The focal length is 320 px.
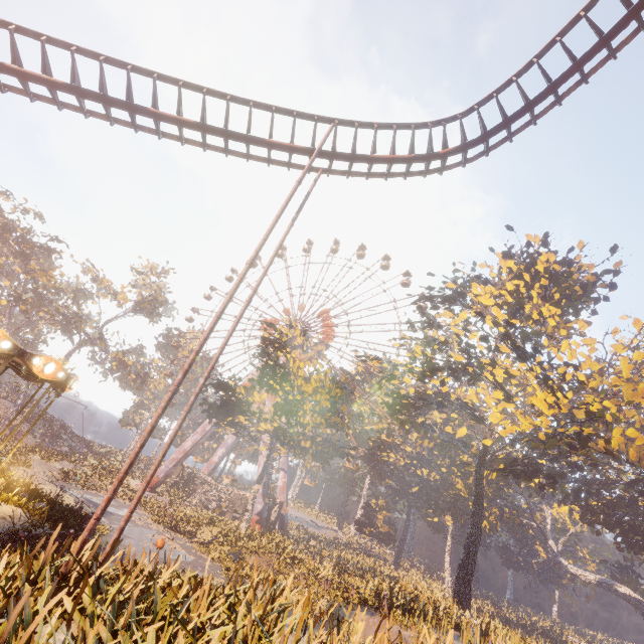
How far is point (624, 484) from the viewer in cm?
3525

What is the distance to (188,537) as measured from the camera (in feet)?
76.6

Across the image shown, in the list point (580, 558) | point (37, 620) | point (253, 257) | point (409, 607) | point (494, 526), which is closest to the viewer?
point (37, 620)

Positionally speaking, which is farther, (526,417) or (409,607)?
(526,417)

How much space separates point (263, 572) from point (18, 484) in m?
14.5

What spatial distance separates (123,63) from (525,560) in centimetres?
8337

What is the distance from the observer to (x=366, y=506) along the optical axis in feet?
169

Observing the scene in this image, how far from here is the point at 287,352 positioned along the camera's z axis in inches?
1303

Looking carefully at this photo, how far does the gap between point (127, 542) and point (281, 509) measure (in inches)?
1042

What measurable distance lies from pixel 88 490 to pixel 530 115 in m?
38.5

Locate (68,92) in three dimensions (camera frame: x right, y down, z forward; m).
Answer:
(-9.20, -8.36, 11.71)

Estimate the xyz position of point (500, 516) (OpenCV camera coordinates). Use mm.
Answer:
(26850, 29271, 48406)

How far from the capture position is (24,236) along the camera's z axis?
41.1m

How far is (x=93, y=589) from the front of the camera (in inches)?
211

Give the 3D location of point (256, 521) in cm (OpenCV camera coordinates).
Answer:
(-688, 2086, 3362)

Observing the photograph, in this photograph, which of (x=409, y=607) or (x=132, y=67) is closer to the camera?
(x=132, y=67)

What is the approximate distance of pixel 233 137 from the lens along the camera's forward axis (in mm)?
12977

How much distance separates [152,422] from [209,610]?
3649 mm

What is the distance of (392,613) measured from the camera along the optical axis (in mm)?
14391

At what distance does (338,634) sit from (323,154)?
15.2 meters

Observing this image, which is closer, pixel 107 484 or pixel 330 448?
pixel 330 448

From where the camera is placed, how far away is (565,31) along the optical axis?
1227 centimetres

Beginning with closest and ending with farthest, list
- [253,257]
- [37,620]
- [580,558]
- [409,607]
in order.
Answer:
[37,620]
[253,257]
[409,607]
[580,558]
